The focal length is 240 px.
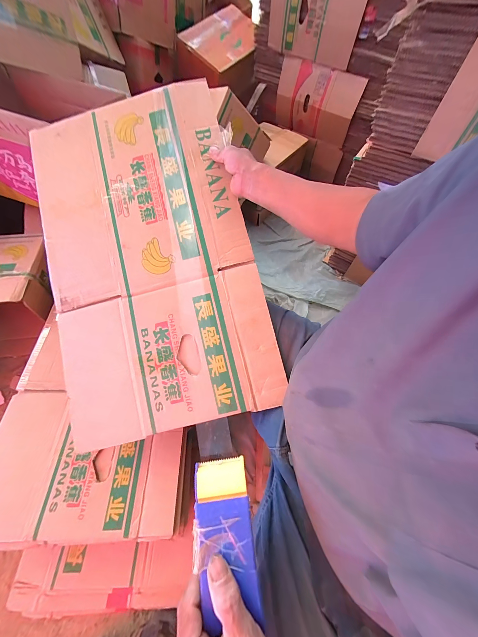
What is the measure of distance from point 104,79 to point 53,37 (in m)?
0.33

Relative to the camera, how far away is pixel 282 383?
1.377 feet

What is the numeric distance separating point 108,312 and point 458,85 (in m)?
0.99

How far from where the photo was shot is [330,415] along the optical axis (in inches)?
10.20

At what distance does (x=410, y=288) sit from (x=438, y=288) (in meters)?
0.02

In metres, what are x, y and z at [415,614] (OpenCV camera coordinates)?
(0.116, 0.193, 0.155)

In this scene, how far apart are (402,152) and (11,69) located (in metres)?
1.16

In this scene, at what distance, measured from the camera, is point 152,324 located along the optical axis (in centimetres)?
44.9

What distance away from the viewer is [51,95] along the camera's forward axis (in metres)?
0.72

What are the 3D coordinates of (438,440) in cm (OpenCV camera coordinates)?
(14.1, 8.7, 16.8)

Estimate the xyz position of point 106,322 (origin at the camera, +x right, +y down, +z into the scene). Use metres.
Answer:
(-0.260, 0.007, 0.467)

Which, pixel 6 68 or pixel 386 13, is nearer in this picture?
pixel 6 68

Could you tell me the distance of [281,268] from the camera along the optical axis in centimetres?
107.4

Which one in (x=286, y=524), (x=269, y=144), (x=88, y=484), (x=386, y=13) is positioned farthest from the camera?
(x=386, y=13)

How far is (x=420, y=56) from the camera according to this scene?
24.84 inches

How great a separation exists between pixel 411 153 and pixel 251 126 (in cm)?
57.5

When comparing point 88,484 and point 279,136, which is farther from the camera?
point 279,136

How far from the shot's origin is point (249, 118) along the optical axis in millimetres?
892

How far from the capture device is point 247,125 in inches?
35.51

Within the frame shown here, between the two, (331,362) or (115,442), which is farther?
(115,442)

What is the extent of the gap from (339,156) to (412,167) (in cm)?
71.4

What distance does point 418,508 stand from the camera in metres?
0.17

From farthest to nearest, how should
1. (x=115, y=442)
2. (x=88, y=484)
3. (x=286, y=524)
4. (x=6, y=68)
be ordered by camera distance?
1. (x=6, y=68)
2. (x=88, y=484)
3. (x=115, y=442)
4. (x=286, y=524)
